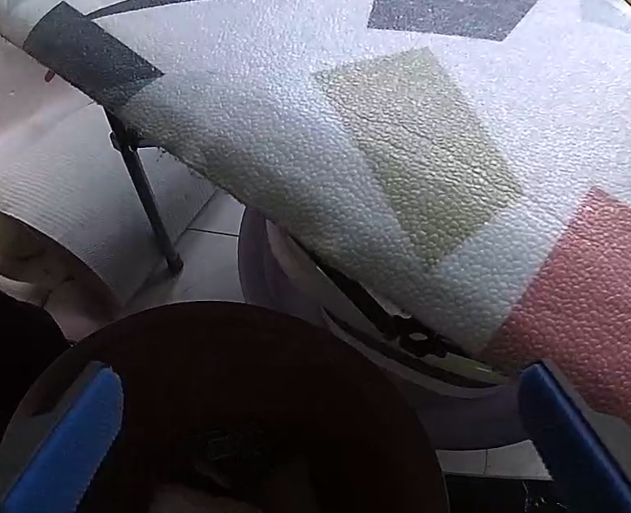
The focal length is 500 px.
Next, the distance between the spot at (216, 127) and the spot at (50, 340). I need it in inches. Just the number.
=> 17.9
Which of the spot at (118, 295) and the spot at (622, 307) is the camera farther from?
=> spot at (118, 295)
Give me the direct distance from the spot at (436, 510) to the spot at (530, 264). I need it in inches. Just the number.
=> 6.6
Guess how far the spot at (216, 127) is from the lens. I need it in inches. Just the number.
=> 6.6
